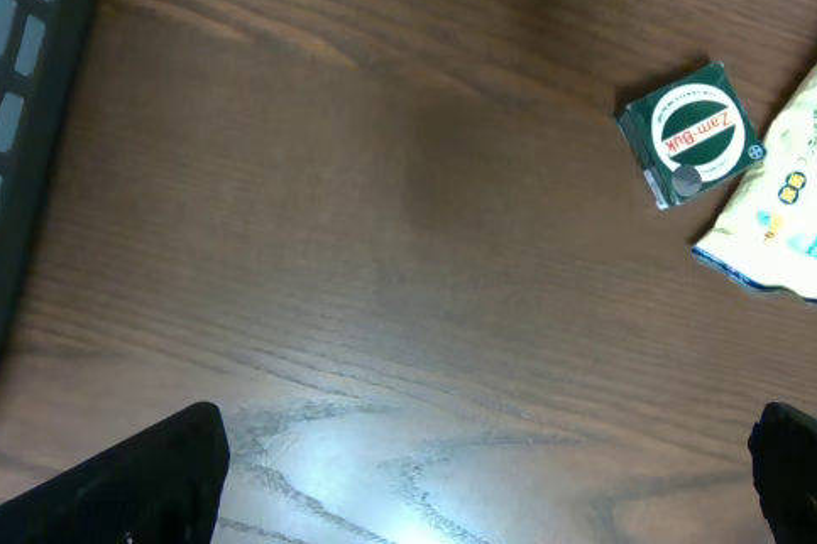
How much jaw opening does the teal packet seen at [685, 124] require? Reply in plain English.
Just about 6.7 centimeters.
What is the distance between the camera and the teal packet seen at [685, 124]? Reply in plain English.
Depth: 30.6 centimeters.
